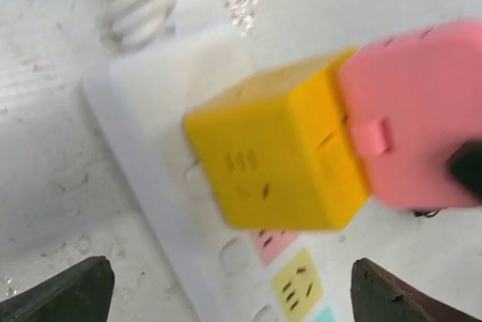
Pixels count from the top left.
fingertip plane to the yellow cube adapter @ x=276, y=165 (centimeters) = 4.8
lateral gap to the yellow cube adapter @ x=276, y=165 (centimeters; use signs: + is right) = 1.7
